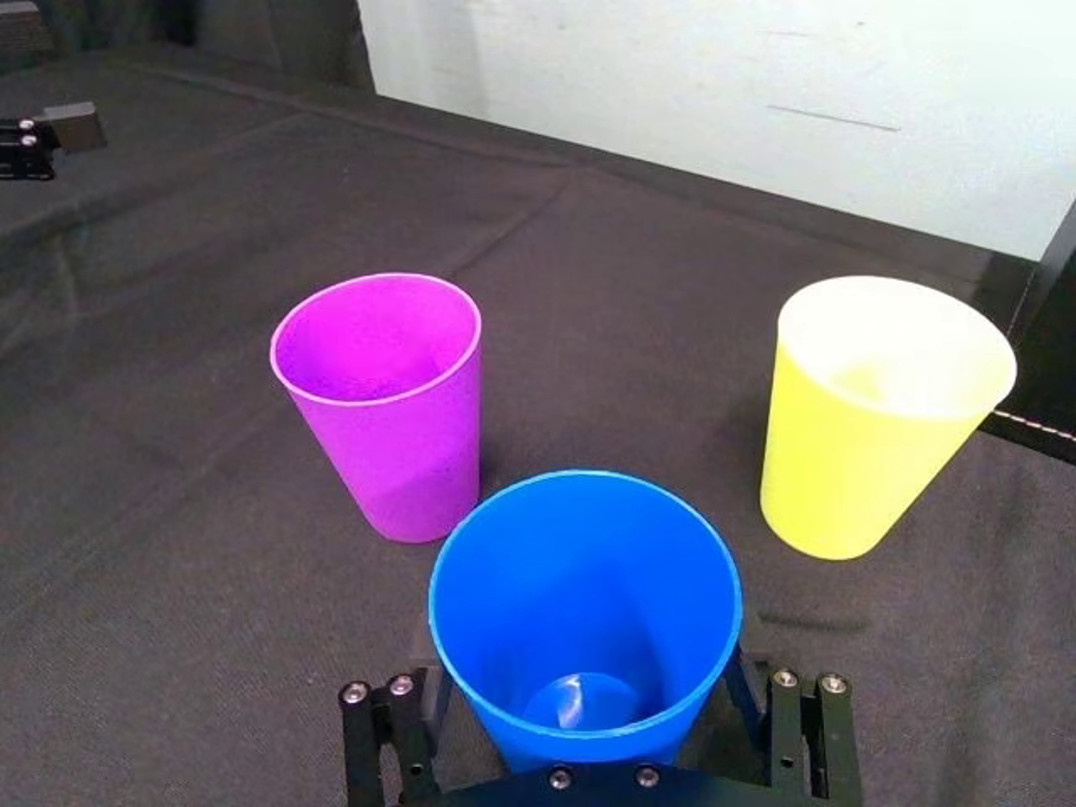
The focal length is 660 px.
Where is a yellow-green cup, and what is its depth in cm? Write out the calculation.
Pixel: (891, 370)
Edges: (762, 503), (942, 295)
Span in the image = √((942 - 762)² + (503 - 295)²) = 275 px
Actual span ≈ 8.9 cm
Distance = focal length · actual span / span in the image = 660 · 8.9 / 275 = 21.4 cm
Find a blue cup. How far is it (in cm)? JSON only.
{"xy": [589, 609], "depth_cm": 18.0}
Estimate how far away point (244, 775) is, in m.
0.19
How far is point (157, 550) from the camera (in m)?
0.24
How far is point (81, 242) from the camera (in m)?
0.41
